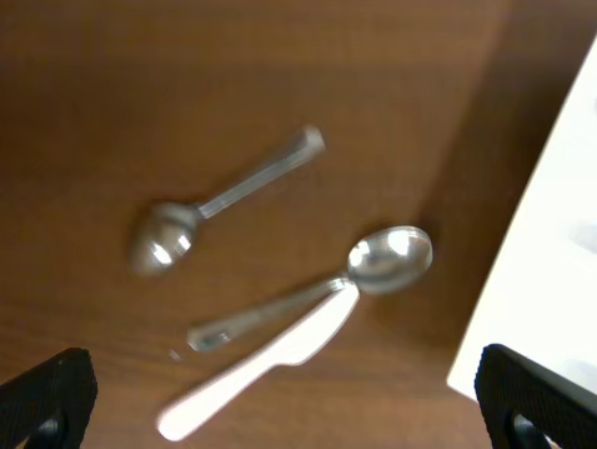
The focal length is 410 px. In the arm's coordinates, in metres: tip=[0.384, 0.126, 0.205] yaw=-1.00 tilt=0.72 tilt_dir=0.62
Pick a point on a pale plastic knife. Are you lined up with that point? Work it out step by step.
Pale plastic knife: pixel (296, 344)
Going straight down, the gripper lands at: (299, 345)
Gap right in the picture: about -0.002 m
Gap up in the picture: about 0.000 m
Picture right, in the arm's axes = (cos(yaw), sin(yaw)) = (cos(-1.00), sin(-1.00)) = (0.540, -0.841)
Picture up, in the arm's axes = (-sin(yaw), cos(yaw)) = (0.841, 0.540)
Move = gap right * picture right + gap up * picture up = -0.002 * (0.540, -0.841) + 0.000 * (0.841, 0.540) = (-0.001, 0.002) m
New position = tip + move = (0.384, 0.126) + (-0.001, 0.002) = (0.383, 0.128) m
Length of the move = sqrt((-0.001)^2 + 0.002^2) = 0.002 m
Lined up (within 0.02 m)? 0.002 < 0.02, so yes
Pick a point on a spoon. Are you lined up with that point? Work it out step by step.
Spoon: pixel (391, 255)
Going straight down, the gripper lands at: (299, 345)
Gap right in the picture: about 0.072 m
Gap up in the picture: about 0.067 m
Picture right, in the arm's axes = (cos(yaw), sin(yaw)) = (cos(-1.00), sin(-1.00)) = (0.540, -0.841)
Picture up, in the arm's axes = (-sin(yaw), cos(yaw)) = (0.841, 0.540)
Move = gap right * picture right + gap up * picture up = 0.072 * (0.540, -0.841) + 0.067 * (0.841, 0.540) = (0.095, -0.024) m
New position = tip + move = (0.384, 0.126) + (0.095, -0.024) = (0.479, 0.102) m
Length of the move = sqrt(0.095^2 + (-0.024)^2) = 0.098 m
Lined up (within 0.02 m)? 0.098 >= 0.02, so no
